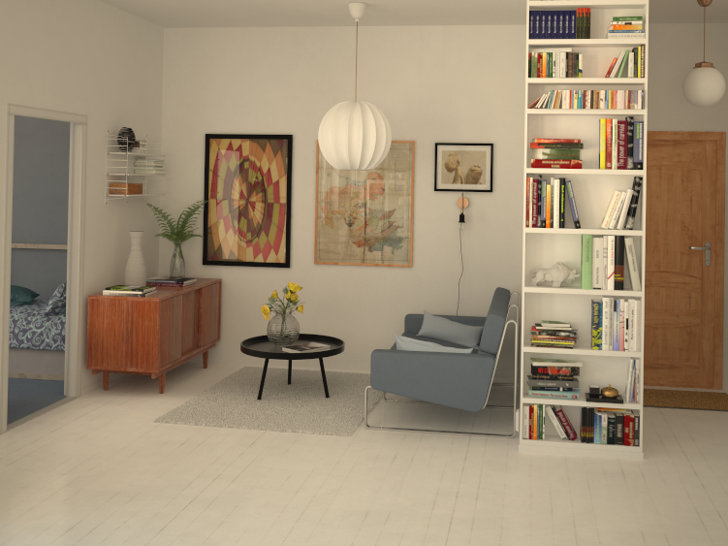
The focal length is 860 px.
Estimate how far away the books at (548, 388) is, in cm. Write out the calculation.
Edges: (529, 387), (572, 389)
Physical size ≈ 26.5 cm
Size in pixels = √((572 − 529)² + (389 − 387)²) = 43 px
Depth = focal length × physical size / size in pixels = 860 × 26.5 / 43 = 530.0 cm
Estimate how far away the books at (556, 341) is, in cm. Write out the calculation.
Edges: (531, 339), (575, 343)
Physical size ≈ 26.5 cm
Size in pixels = √((575 − 531)² + (343 − 339)²) = 44 px
Depth = focal length × physical size / size in pixels = 860 × 26.5 / 44 = 518.0 cm
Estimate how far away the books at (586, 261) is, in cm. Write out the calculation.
Edges: (587, 234), (586, 289)
Physical size ≈ 33.1 cm
Size in pixels = √((587 − 586)² + (289 − 234)²) = 55 px
Depth = focal length × physical size / size in pixels = 860 × 33.1 / 55 = 517.6 cm
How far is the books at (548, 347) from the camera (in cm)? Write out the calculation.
Edges: (525, 346), (572, 348)
Physical size ≈ 28.9 cm
Size in pixels = √((572 − 525)² + (348 − 346)²) = 47 px
Depth = focal length × physical size / size in pixels = 860 × 28.9 / 47 = 528.8 cm
